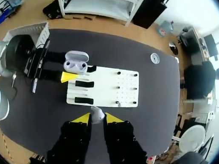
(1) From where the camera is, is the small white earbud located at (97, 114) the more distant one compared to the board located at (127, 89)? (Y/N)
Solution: N
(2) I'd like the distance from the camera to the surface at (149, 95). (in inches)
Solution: Maybe 16.0 inches.
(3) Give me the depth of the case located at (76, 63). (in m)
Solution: Its depth is about 0.171 meters.
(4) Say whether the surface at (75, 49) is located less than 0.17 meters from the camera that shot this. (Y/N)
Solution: N
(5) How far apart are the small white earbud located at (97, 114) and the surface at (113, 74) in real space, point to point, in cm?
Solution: About 28.3 centimeters, straight-line.
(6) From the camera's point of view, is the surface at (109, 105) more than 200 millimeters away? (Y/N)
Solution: Y
